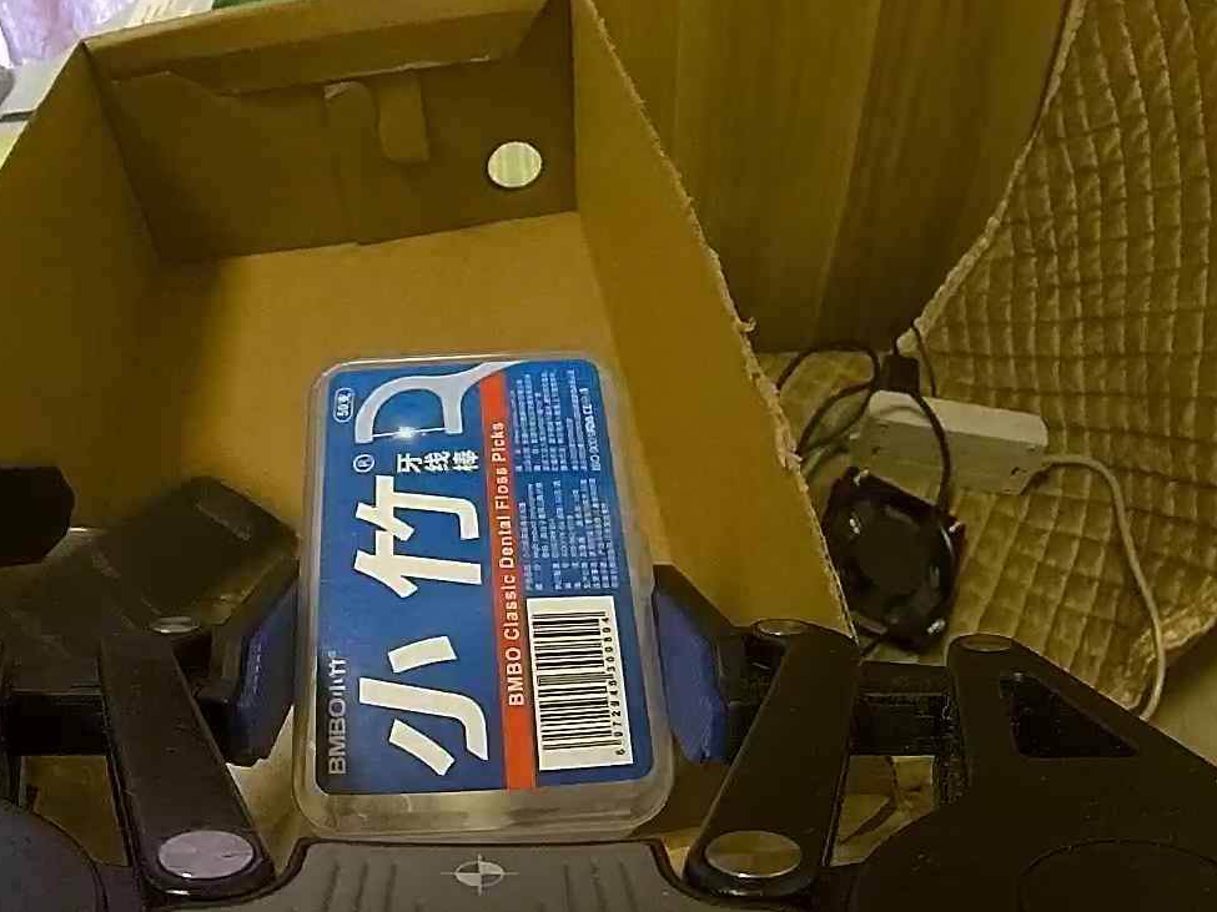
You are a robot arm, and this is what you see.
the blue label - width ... 4.4 centimeters
